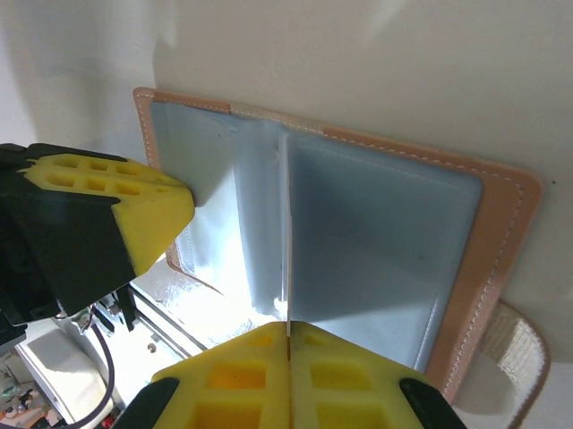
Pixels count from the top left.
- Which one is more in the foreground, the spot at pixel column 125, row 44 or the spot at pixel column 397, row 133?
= spot at pixel column 397, row 133
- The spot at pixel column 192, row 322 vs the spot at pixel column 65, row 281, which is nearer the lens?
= spot at pixel column 65, row 281
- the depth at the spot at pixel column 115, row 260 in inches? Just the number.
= 5.5
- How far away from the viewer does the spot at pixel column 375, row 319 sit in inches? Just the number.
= 5.1
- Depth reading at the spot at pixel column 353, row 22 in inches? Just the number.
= 3.6
